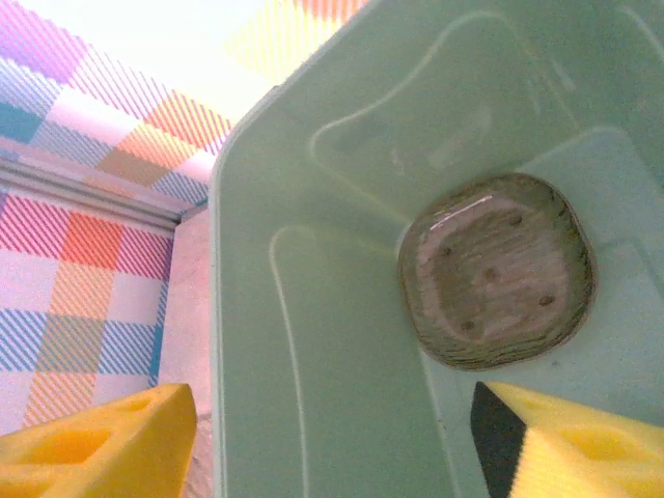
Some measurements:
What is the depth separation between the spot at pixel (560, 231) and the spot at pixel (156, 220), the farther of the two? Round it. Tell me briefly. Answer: My estimate is 0.49 m.
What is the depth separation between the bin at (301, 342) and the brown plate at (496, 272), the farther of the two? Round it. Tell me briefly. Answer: My estimate is 0.05 m.
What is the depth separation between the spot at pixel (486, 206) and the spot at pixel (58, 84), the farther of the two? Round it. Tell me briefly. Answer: My estimate is 0.13 m.
